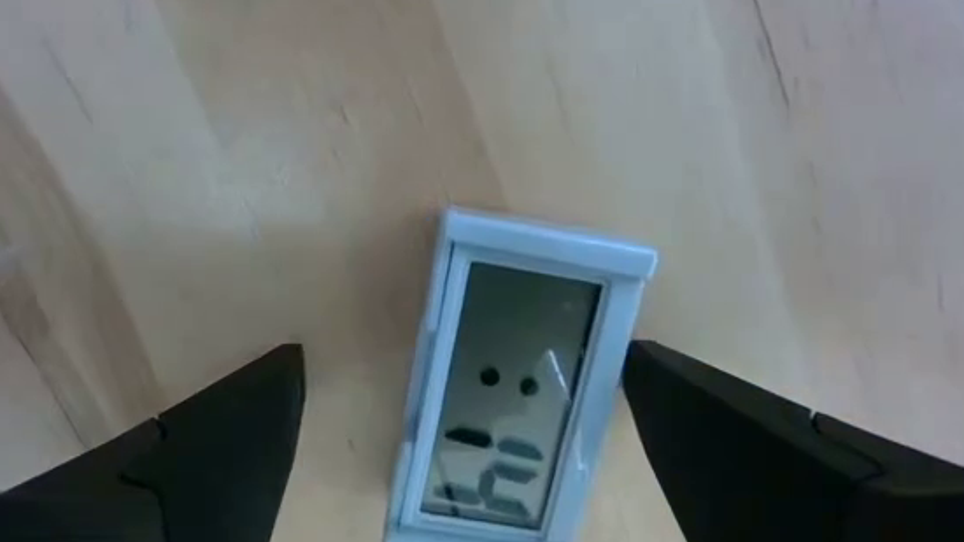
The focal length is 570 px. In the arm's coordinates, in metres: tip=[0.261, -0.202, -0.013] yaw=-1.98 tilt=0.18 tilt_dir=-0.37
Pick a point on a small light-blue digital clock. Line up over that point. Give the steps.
Small light-blue digital clock: pixel (521, 392)
Going straight down, the gripper lands at: (481, 372)
Gap right in the image ≈ 0.007 m
Gap up in the image ≈ 0.000 m
Image right, in the arm's axes = (cos(yaw), sin(yaw)) = (cos(-1.98), sin(-1.98)) = (-0.398, -0.917)
Image up, in the arm's axes = (-sin(yaw), cos(yaw)) = (0.917, -0.398)
Move = gap right · image right + gap up · image up = 0.007 · (-0.398, -0.917) + 0.000 · (0.917, -0.398) = (-0.003, -0.006) m
Goal = tip + move = (0.261, -0.202) + (-0.003, -0.006) = (0.258, -0.208) m
Distance to move = √((-0.003)² + (-0.006)²) = 0.007 m
Lined up to begin with (within 0.02 m)? 0.007 < 0.02, so yes
